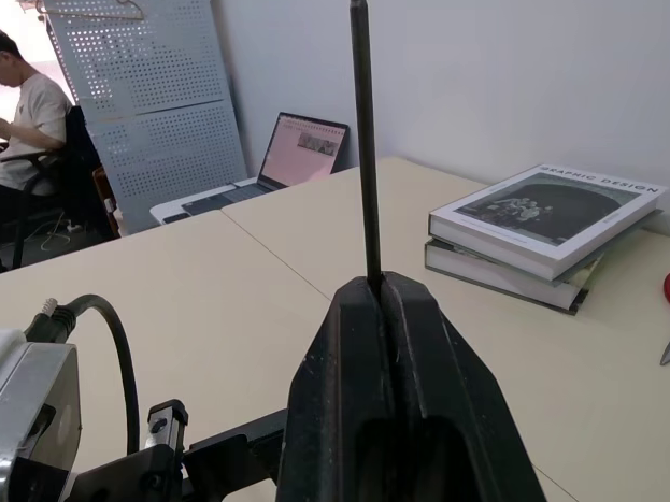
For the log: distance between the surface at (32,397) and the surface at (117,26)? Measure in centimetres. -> 146.8 centimeters
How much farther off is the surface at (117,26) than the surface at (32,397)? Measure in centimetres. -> 115.0 centimeters
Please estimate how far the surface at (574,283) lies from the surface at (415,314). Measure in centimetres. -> 38.7 centimeters
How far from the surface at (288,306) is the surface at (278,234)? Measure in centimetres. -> 18.9 centimeters
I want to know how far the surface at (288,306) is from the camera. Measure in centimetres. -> 46.3 centimeters
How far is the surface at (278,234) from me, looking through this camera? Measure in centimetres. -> 62.8 centimeters
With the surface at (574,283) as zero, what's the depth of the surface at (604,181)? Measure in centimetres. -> 12.3 centimeters
